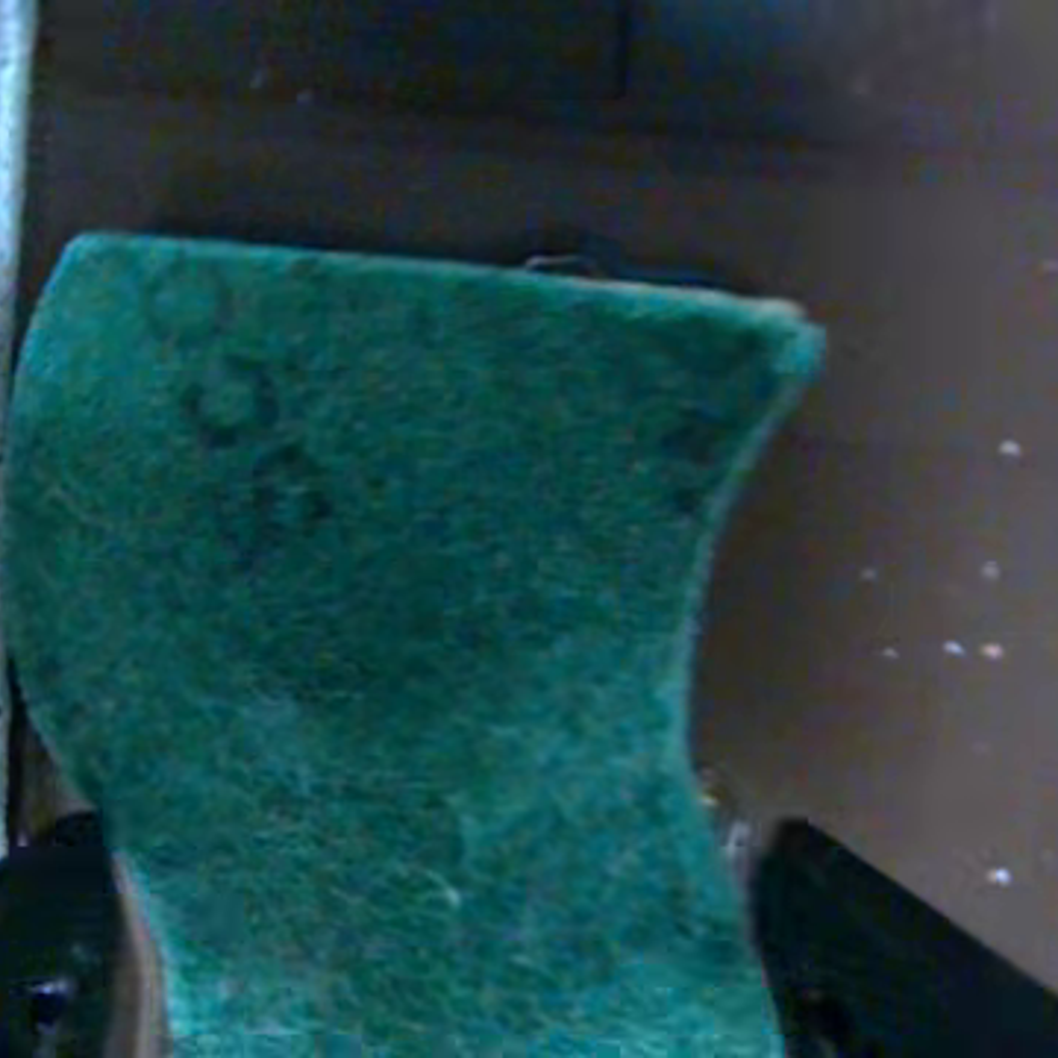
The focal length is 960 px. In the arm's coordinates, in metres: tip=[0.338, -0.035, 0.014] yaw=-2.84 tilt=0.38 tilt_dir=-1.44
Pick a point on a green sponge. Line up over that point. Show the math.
Green sponge: pixel (371, 648)
Spot straight below the gripper: (429, 868)
Error right in the picture ≈ -0.005 m
Error up in the picture ≈ 0.024 m
Picture right, in the arm's axes = (cos(yaw), sin(yaw)) = (cos(-2.84), sin(-2.84)) = (-0.955, -0.297)
Picture up, in the arm's axes = (-sin(yaw), cos(yaw)) = (0.297, -0.955)
Move = error right * picture right + error up * picture up = -0.005 * (-0.955, -0.297) + 0.024 * (0.297, -0.955) = (0.012, -0.021) m
Goal = tip + move = (0.338, -0.035) + (0.012, -0.021) = (0.350, -0.056) m
Length of the move = sqrt(0.012^2 + (-0.021)^2) = 0.024 m
Already lined up (within 0.02 m)? 0.024 >= 0.02, so no
